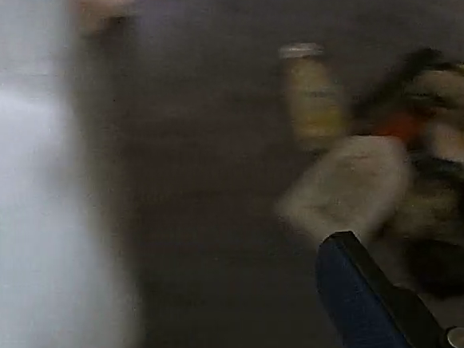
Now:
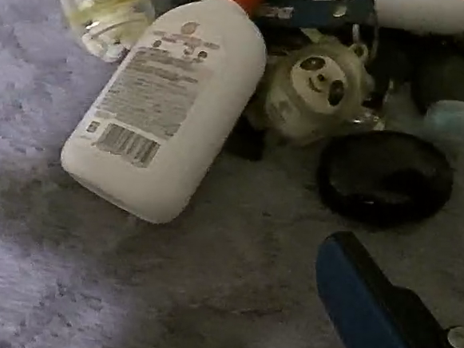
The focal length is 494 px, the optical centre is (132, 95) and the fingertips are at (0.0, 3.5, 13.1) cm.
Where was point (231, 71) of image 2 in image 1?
[389, 188]
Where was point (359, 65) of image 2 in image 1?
[452, 202]
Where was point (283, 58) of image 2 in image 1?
[414, 186]
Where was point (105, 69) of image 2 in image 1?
[306, 156]
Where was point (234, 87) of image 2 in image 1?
[389, 198]
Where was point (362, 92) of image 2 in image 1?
[449, 218]
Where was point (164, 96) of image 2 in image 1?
[353, 192]
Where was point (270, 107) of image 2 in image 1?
[399, 212]
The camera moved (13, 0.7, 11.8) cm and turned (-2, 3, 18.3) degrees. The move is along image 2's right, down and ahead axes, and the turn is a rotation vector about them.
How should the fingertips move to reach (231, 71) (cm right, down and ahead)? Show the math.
Match in image 1: (389, 188)
Lens distortion: too large to triangulate
Depth ~ 19.1 cm
Right of the camera = (x - centre x) * depth / focal length = (231 - 132) * 19.1 / 494 = 3.8 cm
Down from the camera = (y - centre y) * depth / focal length = (71 - 95) * 19.1 / 494 = -0.9 cm
From the fingertips = (right, down, depth) - fingertips = (3.8, -0.9, 19.1) - (0.0, 3.5, 13.1) = (3.8, -4.4, 6.0) cm
Would closing now pinch that exact spot? no
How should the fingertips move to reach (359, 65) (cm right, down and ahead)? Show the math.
Match in image 1: (452, 202)
Lens distortion: too large to triangulate
Depth ~ 19.3 cm
Right of the camera ~ 9.6 cm
Down from the camera ~ -1.3 cm
From the fingertips = (right, down, depth) - fingertips = (9.6, -1.3, 19.3) - (0.0, 3.5, 13.1) = (9.6, -4.8, 6.2) cm
Would closing now pinch that exact spot? no
